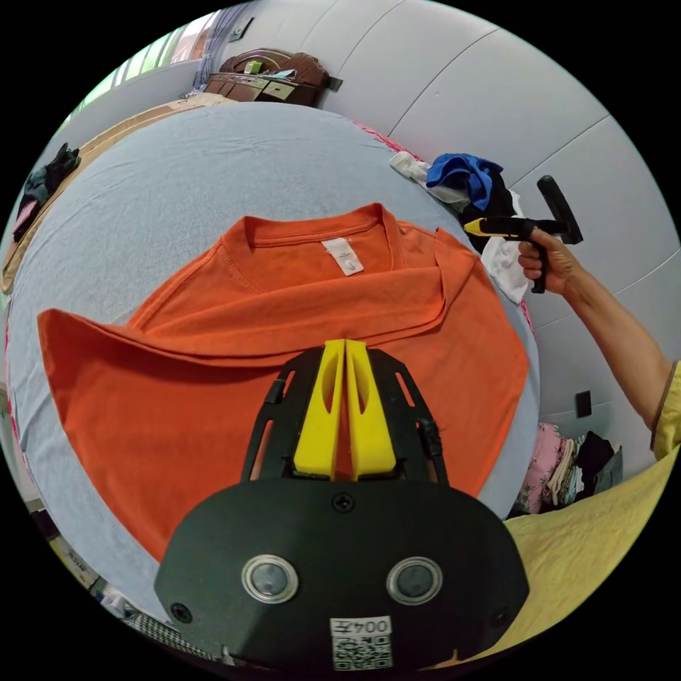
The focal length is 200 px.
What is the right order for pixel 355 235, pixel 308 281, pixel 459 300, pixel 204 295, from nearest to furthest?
pixel 204 295
pixel 308 281
pixel 355 235
pixel 459 300

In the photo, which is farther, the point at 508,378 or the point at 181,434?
the point at 508,378

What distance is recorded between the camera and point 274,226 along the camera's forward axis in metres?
0.223

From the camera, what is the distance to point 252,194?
0.238m

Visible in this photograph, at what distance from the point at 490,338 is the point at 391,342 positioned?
0.291m

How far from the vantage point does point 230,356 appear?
0.169m

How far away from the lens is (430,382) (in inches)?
10.29

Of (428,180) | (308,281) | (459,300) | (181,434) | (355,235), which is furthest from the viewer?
(428,180)

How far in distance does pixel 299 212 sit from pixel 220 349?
0.768 ft

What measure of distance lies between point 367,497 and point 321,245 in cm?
27.4

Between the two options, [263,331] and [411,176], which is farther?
[411,176]

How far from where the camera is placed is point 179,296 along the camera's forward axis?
0.522 feet

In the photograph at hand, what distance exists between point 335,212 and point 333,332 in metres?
0.223

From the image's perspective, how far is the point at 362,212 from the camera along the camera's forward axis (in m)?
0.300

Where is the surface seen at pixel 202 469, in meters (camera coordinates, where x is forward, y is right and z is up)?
(0.129, -0.124, -0.106)

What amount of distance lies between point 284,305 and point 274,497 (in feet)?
0.617

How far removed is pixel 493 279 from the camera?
52.1cm

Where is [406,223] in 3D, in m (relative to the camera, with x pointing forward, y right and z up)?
(0.355, 0.128, 0.255)

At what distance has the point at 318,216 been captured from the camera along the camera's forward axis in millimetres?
276

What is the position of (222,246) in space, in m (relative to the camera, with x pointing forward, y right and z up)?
(0.186, -0.139, 0.114)

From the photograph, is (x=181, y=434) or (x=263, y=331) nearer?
(x=181, y=434)

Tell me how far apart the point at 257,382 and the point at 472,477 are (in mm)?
355

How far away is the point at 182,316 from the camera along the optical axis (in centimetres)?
15.8
